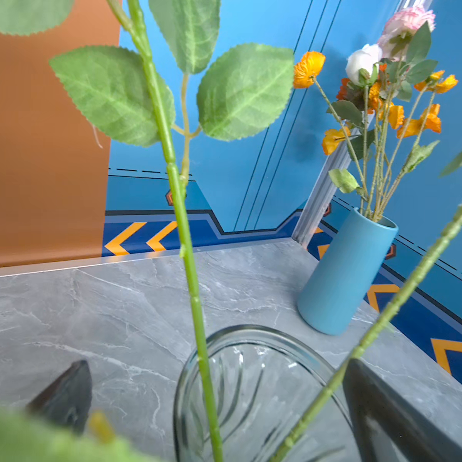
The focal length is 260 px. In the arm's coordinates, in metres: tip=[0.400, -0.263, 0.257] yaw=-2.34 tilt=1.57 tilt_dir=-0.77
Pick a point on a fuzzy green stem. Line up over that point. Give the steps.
Fuzzy green stem: pixel (136, 31)
Going straight down, the gripper lands at: (195, 423)
Offset right in the picture: about -0.058 m
Offset up in the picture: about 0.050 m
Picture right, in the arm's axes = (cos(yaw), sin(yaw)) = (cos(-2.34), sin(-2.34)) = (-0.696, -0.718)
Picture up, in the arm's axes = (-sin(yaw), cos(yaw)) = (0.718, -0.696)
Move = offset right * picture right + offset up * picture up = -0.058 * (-0.696, -0.718) + 0.050 * (0.718, -0.696) = (0.076, 0.007) m
New position = tip + move = (0.400, -0.263) + (0.076, 0.007) = (0.476, -0.256) m
Length of the move = sqrt(0.076^2 + 0.007^2) = 0.076 m
Already lined up (within 0.02 m)? 0.076 >= 0.02, so no
